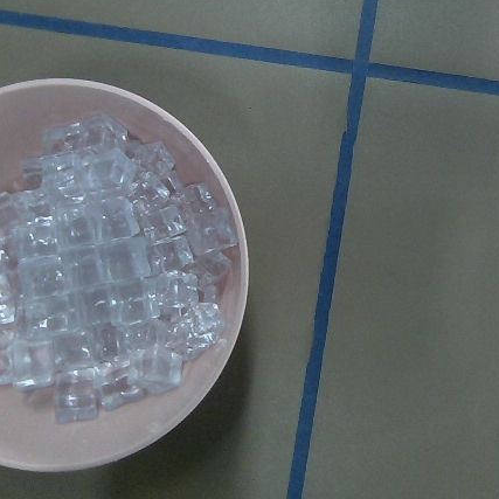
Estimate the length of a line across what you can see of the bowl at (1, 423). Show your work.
Physical size ≈ 19.6 cm
Edge pixels: (95, 82), (95, 465)
Apparent size = 465 - 82 = 383 px
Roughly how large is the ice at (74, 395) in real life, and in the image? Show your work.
Physical size ≈ 2.8 cm
Edge pixels: (72, 370), (77, 419)
Apparent size = sqrt((77 - 72)^2 + (419 - 370)^2) = 49 px
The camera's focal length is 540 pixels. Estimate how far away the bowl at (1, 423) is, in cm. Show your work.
Depth = focal length * physical size / apparent size = 540 * 19.6 / 383 = 27.6 cm
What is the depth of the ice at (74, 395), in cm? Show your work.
Depth = focal length * physical size / apparent size = 540 * 2.8 / 49 = 30.9 cm
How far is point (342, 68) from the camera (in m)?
0.38
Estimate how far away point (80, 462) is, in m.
0.27
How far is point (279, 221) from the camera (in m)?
0.37
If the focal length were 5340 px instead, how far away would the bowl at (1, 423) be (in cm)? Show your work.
Depth = focal length * physical size / apparent size = 5340 * 19.6 / 383 = 273.3 cm
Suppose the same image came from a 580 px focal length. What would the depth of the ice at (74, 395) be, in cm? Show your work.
Depth = focal length * physical size / apparent size = 580 * 2.8 / 49 = 33.1 cm
